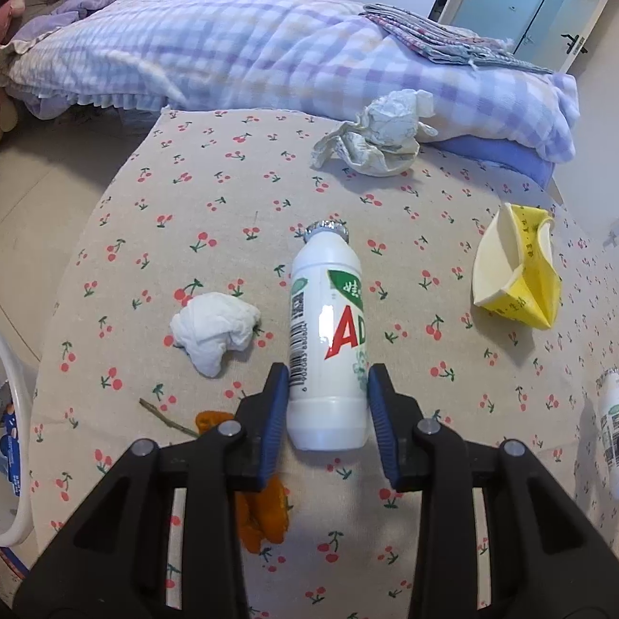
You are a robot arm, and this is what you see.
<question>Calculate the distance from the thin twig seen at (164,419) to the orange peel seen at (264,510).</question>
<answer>6.3 cm</answer>
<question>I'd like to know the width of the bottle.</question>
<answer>3.2 cm</answer>
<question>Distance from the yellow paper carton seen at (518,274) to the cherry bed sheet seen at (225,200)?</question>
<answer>20.8 cm</answer>
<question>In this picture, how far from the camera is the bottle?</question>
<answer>11.4 cm</answer>
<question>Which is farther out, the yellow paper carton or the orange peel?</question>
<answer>the yellow paper carton</answer>
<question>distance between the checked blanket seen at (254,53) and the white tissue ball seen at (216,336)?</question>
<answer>35.9 cm</answer>
